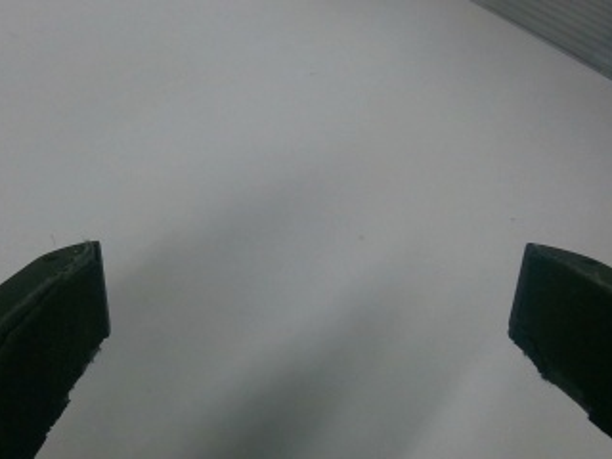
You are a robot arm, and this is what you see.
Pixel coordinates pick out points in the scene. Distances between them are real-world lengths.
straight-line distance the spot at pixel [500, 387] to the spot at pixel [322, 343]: 0.066 metres
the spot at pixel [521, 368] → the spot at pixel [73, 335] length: 0.155 metres
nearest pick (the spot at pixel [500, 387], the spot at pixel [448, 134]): the spot at pixel [500, 387]
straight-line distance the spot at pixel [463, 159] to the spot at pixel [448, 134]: 0.017 metres
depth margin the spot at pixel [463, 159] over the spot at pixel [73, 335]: 0.141 metres
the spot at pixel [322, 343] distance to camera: 0.155 metres
